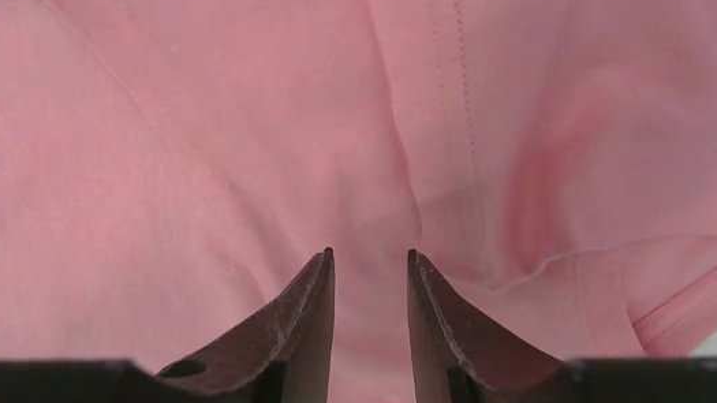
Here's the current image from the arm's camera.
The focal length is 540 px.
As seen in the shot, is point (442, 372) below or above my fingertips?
below
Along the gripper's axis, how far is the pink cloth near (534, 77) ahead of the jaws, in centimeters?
4.6 centimeters
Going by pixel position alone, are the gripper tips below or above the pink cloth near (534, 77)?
below
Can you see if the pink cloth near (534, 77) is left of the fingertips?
no
